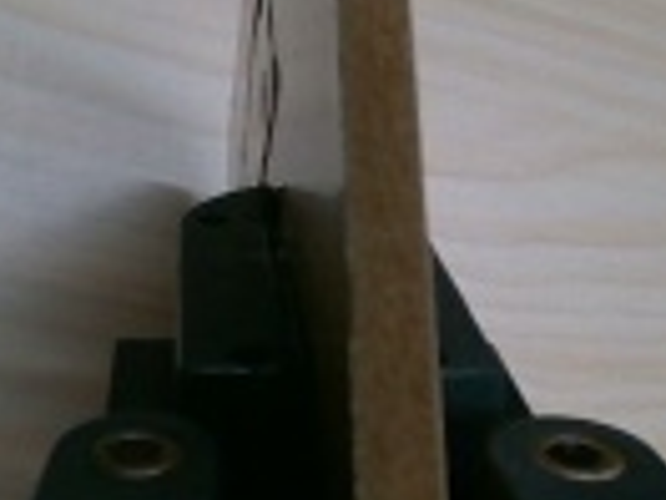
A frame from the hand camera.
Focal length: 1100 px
spatial distance the point at 411,285 to the board located at 355,7: 19 mm
the point at 229,2 camera depth: 232 mm
est. distance the point at 633,154 to the point at 148,310: 138 mm
viewer distance to the board located at 355,7: 73 mm
farther of the point at 633,154 and the point at 148,310: The point at 633,154
3D dist the point at 209,58 to the point at 229,2: 16 mm
